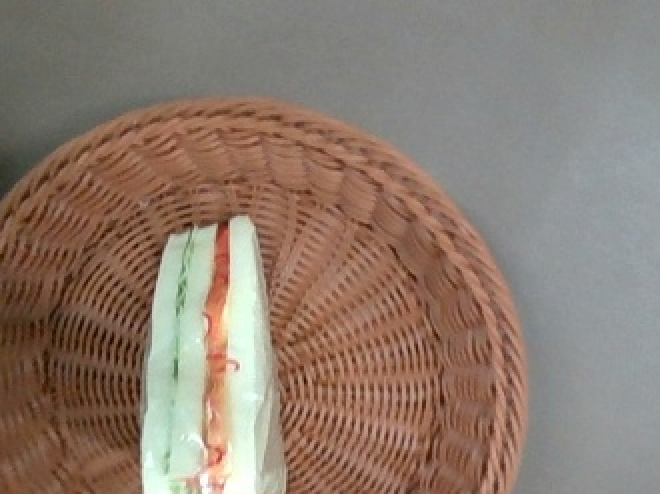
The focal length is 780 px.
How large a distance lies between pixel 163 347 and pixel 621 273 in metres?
0.24

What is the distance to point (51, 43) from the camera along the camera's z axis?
1.392 ft

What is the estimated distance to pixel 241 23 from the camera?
0.42m

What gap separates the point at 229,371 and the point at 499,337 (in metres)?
0.13

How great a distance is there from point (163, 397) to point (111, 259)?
0.11m

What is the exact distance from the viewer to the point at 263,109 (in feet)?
1.20

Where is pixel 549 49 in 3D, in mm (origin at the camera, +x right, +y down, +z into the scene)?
(112, -100, 410)

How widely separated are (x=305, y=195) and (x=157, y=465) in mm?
164

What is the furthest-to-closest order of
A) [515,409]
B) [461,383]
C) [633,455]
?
1. [633,455]
2. [461,383]
3. [515,409]

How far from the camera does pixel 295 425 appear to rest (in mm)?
418

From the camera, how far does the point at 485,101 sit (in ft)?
1.36

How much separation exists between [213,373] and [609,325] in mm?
220

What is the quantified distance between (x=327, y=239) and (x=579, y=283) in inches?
5.45

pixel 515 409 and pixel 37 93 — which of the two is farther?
pixel 37 93

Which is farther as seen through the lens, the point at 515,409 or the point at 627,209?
the point at 627,209

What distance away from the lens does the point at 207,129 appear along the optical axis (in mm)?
373

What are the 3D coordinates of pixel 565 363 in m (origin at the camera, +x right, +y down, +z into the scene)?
(0.130, 0.064, 0.423)

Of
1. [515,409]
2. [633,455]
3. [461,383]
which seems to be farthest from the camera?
[633,455]

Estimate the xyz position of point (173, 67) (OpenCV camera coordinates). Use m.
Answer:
(-0.082, -0.093, 0.422)

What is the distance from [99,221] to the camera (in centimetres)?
40.7

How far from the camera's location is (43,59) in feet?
1.40

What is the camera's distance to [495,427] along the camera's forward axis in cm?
36.6

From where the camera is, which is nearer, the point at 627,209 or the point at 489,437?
the point at 489,437
